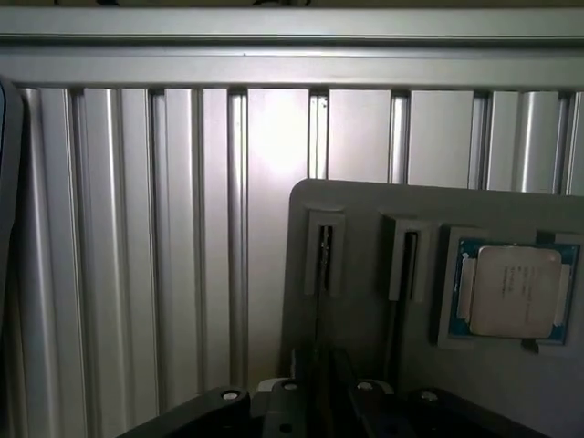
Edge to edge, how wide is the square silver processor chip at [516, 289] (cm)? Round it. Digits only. 4
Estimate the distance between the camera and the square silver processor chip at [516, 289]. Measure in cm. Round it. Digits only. 16
